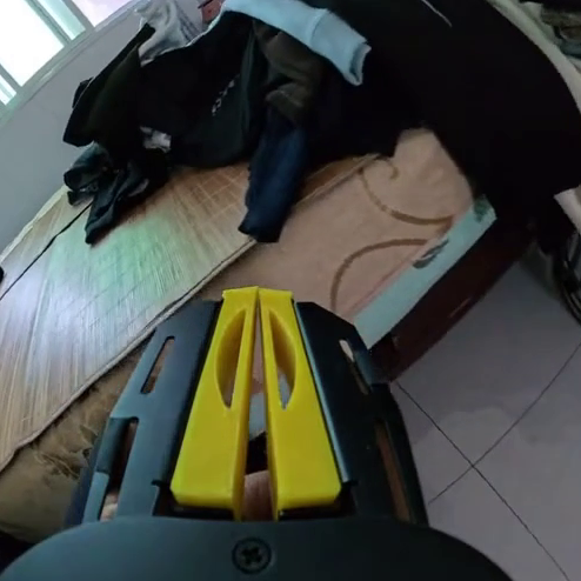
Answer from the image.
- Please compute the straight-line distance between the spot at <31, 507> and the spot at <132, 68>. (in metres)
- Approx. 0.90 metres.
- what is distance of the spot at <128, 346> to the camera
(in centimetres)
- Approx. 36 centimetres.
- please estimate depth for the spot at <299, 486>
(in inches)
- Approx. 2 inches.
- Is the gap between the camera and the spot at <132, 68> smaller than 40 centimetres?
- No.
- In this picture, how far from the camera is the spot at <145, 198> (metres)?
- Approx. 0.68 metres.
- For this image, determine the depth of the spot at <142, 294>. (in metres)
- Approx. 0.42 metres.
